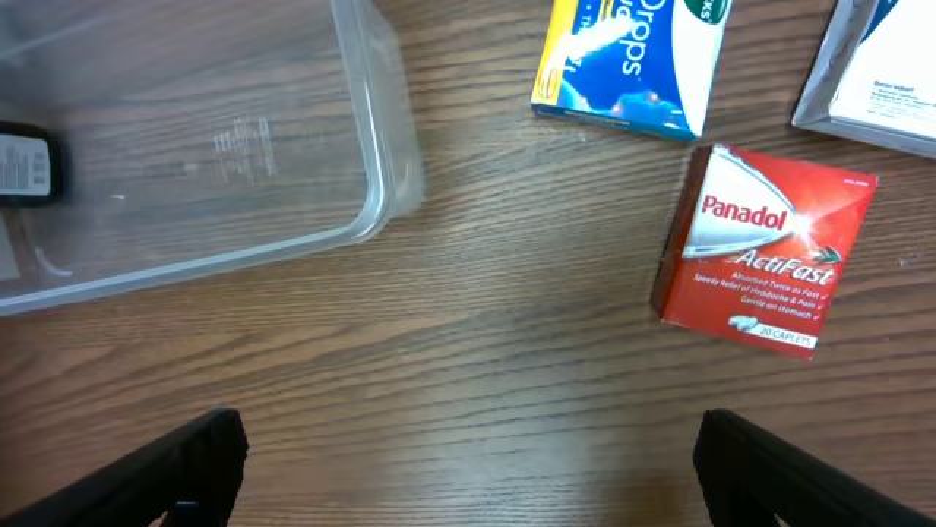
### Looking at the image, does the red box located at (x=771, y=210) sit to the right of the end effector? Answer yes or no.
yes

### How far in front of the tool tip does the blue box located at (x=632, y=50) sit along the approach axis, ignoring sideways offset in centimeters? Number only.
17

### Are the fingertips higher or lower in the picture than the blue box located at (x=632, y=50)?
lower

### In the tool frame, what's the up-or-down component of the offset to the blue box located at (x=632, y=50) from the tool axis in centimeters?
up by 7

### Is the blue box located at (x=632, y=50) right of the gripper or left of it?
right

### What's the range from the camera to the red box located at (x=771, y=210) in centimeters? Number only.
21

